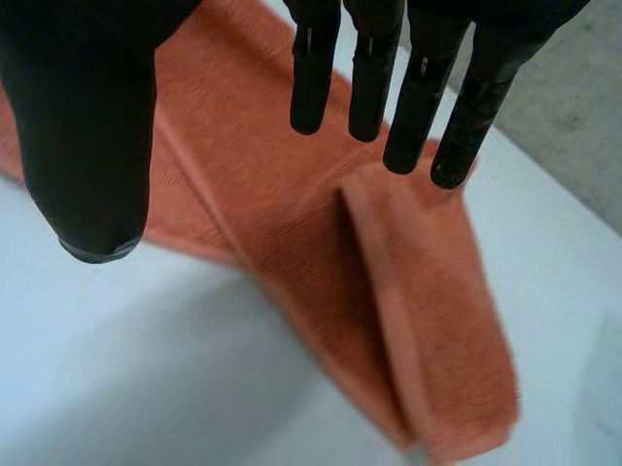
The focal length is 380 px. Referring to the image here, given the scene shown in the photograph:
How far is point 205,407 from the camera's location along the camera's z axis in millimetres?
170

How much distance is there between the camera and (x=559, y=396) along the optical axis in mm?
268

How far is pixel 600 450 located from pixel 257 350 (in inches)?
9.49

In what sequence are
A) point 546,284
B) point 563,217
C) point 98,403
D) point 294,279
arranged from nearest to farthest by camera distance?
point 98,403
point 294,279
point 546,284
point 563,217

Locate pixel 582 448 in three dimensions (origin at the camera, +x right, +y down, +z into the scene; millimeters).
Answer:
(179, 142, 247)

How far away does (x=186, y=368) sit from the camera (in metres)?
0.18

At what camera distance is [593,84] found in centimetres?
52.0

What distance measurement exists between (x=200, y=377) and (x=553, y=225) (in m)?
0.45

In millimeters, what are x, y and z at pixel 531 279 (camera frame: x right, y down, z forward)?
(209, 46, 355)

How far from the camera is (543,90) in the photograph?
1.839ft

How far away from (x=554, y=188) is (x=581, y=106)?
0.12 meters

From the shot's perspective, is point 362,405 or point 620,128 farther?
point 620,128

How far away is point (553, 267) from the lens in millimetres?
389

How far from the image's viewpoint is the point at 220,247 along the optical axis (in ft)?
0.76

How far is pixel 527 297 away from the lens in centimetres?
33.2

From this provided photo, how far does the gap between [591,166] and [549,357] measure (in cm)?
39.0

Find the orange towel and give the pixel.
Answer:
[408, 282]

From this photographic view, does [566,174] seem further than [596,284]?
Yes
